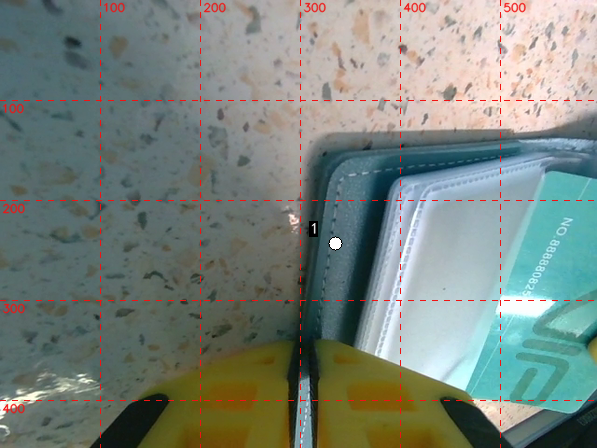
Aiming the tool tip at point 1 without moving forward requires 7 mm right and 34 mm up.
